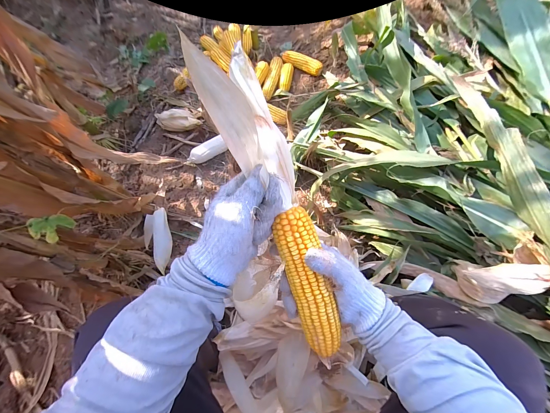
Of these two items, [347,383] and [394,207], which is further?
[394,207]

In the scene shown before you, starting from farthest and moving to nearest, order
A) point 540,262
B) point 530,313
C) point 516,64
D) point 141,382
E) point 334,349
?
1. point 516,64
2. point 530,313
3. point 540,262
4. point 334,349
5. point 141,382

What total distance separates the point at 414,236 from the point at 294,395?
1.695 feet

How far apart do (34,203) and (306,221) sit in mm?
511

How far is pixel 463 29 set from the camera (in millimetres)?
850

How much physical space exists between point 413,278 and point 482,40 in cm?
82.0

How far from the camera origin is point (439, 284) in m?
0.639

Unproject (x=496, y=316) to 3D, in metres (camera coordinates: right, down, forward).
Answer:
(0.514, 0.255, 0.573)

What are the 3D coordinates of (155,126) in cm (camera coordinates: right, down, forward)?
(-48.5, -32.5, 100.7)

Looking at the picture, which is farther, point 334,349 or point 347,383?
point 347,383

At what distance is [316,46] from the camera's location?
1045mm

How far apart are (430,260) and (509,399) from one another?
47.4 cm

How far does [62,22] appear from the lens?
48.34 inches

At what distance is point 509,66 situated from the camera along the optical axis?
759 millimetres

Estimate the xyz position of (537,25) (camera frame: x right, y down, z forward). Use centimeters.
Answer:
(76.1, -52.5, 71.8)

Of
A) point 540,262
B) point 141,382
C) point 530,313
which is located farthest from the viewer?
point 530,313

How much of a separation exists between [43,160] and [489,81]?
124.2 cm

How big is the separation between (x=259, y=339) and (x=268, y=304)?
1.282ft

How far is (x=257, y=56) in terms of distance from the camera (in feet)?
3.310

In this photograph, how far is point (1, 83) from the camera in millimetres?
633

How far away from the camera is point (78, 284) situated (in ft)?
1.827

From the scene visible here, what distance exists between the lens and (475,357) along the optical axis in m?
0.289

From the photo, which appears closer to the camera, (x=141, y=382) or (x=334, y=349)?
(x=141, y=382)
